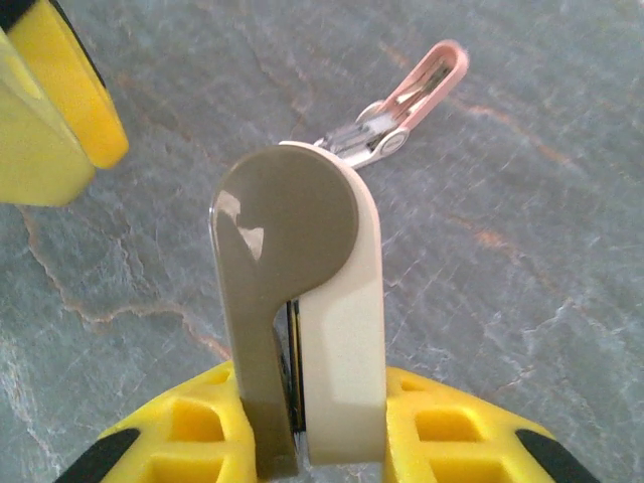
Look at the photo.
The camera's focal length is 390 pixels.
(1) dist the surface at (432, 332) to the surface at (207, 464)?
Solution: 18.6cm.
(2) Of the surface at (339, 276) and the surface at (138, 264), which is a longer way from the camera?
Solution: The surface at (138, 264).
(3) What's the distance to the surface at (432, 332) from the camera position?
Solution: 22.5cm.
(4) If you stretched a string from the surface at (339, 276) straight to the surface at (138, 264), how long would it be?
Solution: 18.0cm.
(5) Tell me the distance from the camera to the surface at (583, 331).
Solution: 24.0cm.
